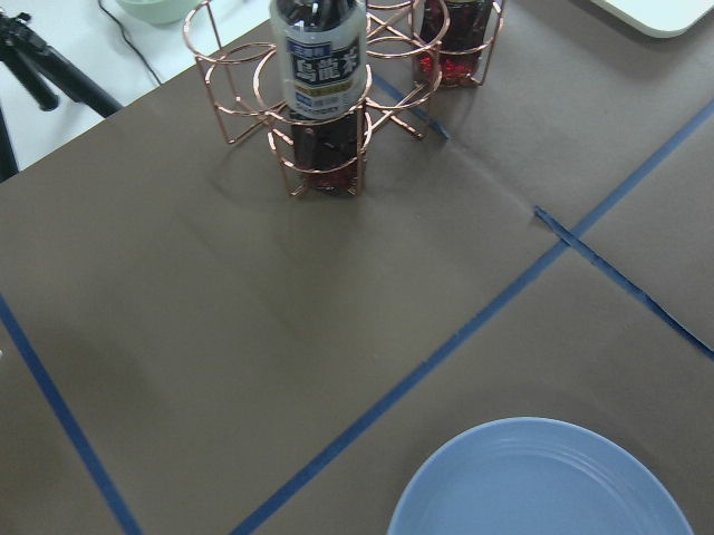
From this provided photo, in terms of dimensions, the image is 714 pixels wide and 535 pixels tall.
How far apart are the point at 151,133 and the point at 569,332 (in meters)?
0.422

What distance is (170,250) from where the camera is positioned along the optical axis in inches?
17.74

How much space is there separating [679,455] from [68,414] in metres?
0.453

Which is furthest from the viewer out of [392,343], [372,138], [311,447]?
[372,138]

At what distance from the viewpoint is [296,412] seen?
1.283 feet

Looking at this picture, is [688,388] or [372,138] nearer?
[688,388]

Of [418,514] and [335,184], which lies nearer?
[418,514]

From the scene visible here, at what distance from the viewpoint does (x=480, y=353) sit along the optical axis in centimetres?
40.6

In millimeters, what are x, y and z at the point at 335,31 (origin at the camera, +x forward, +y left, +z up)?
(321, 14, 148)

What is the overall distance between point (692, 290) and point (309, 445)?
1.083 feet

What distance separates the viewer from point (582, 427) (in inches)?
15.04

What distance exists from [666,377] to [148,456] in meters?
0.392

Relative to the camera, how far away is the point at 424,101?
50.9 cm

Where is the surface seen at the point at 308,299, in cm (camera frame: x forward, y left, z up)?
(42.9, 4.1, -2.4)

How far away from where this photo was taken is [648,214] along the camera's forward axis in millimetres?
451

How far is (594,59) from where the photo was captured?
52.7 cm

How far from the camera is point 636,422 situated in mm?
381

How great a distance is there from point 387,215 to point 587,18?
0.324 metres

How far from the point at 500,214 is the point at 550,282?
2.90 inches

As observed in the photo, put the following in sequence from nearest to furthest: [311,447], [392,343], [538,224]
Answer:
1. [311,447]
2. [392,343]
3. [538,224]

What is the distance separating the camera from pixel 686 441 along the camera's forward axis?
374mm

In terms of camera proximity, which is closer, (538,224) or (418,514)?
(418,514)

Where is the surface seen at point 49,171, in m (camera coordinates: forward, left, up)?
(0.491, 0.292, 0.094)
